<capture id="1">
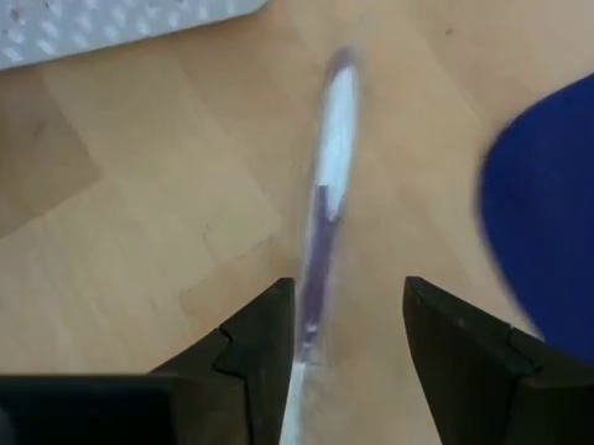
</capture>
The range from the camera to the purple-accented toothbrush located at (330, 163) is 15 cm.
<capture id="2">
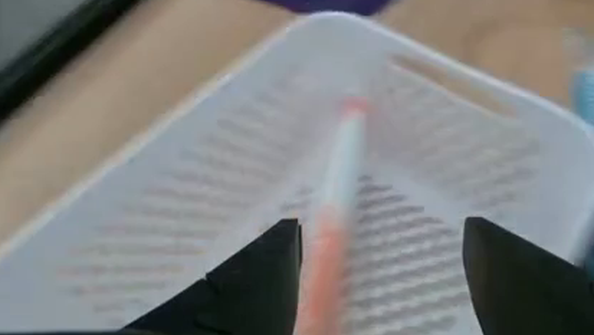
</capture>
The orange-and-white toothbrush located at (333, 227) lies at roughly 24 cm from the camera.
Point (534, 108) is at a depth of 18 cm.
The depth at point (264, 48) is 21 cm.
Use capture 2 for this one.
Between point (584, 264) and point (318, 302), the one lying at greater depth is point (318, 302).
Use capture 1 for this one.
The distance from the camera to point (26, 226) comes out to 14 cm.
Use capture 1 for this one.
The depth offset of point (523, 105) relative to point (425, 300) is 8 cm.
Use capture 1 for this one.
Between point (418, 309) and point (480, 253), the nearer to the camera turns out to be point (418, 309).
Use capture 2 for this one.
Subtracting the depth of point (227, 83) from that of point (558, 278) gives -13 cm.
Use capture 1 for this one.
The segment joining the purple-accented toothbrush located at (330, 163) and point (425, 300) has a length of 8 cm.
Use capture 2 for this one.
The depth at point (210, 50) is 34 cm.
